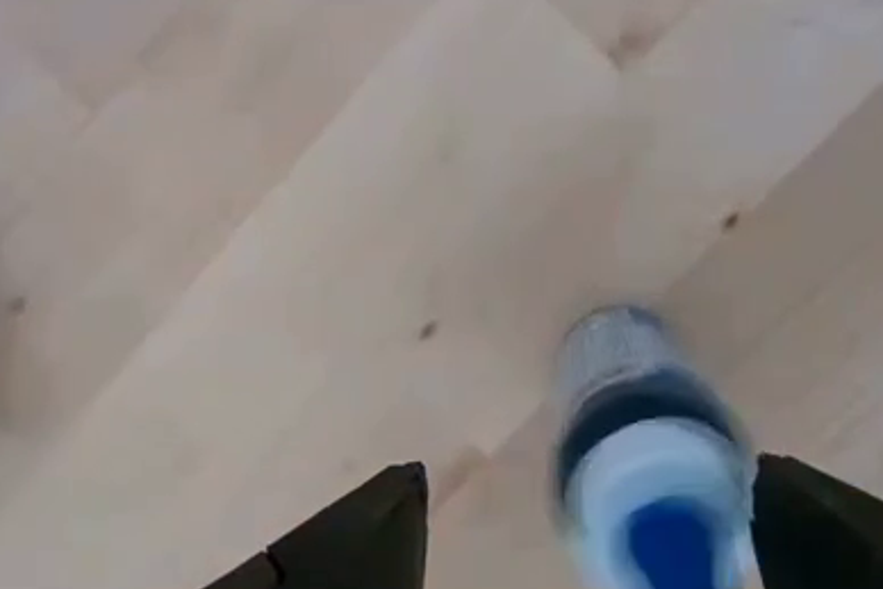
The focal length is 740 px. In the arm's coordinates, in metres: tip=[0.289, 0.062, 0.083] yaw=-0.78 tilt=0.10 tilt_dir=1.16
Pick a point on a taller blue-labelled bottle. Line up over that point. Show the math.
Taller blue-labelled bottle: pixel (654, 453)
Spot straight below the gripper: (584, 477)
Offset right in the image ≈ 0.011 m
Offset up in the image ≈ 0.003 m
Image right, in the arm's axes = (cos(yaw), sin(yaw)) = (cos(-0.78), sin(-0.78)) = (0.711, -0.703)
Image up, in the arm's axes = (-sin(yaw), cos(yaw)) = (0.703, 0.711)
Move = offset right × image right + offset up × image up = 0.011 × (0.711, -0.703) + 0.003 × (0.703, 0.711) = (0.010, -0.006) m
Goal = tip + move = (0.289, 0.062) + (0.010, -0.006) = (0.299, 0.056) m
Distance to move = √(0.010² + (-0.006)²) = 0.012 m
Lined up already (within 0.02 m)? 0.012 < 0.02, so yes
